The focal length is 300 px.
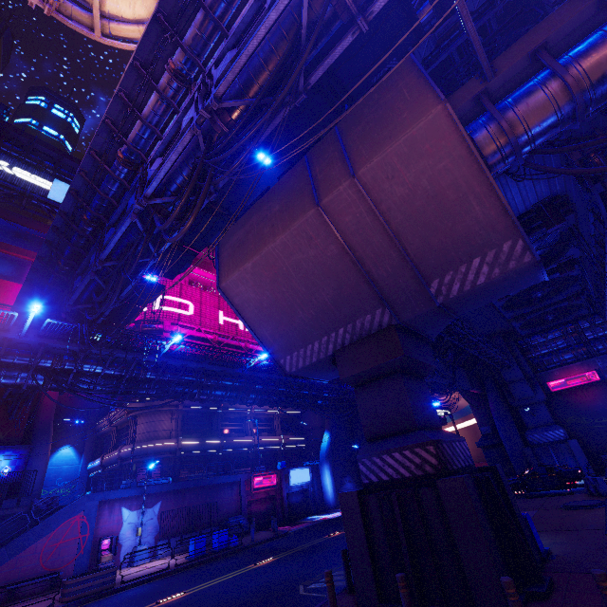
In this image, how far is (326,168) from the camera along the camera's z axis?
10.2 meters

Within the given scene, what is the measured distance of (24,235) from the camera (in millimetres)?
37688

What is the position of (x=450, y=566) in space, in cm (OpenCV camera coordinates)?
(359, 641, 739)

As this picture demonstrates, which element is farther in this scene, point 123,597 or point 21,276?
point 21,276

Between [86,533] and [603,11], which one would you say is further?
[86,533]

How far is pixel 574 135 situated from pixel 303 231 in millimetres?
10824

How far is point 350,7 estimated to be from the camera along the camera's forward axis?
8.23 m

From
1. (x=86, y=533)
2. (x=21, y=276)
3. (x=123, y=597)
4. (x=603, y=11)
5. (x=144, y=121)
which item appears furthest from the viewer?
(x=21, y=276)

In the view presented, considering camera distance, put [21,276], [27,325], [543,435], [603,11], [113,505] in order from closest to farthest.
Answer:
[603,11]
[27,325]
[113,505]
[543,435]
[21,276]

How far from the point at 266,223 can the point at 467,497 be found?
34.5 feet

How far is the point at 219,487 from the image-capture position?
27.7 meters

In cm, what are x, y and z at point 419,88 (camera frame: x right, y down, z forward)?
(321, -593, 838)

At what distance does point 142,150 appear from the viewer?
14.3 m

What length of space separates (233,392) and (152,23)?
24.7m

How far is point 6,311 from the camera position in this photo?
14797mm

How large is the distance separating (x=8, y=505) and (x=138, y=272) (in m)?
21.6

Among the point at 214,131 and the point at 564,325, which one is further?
the point at 564,325

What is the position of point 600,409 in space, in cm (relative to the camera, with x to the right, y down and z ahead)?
(2679, 953, 2734)

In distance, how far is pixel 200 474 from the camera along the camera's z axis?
89.4 ft

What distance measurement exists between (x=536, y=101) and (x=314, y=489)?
1527 inches

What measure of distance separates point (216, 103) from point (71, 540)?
26.3 m

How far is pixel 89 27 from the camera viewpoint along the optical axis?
15.2 metres

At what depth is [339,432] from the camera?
40531 mm
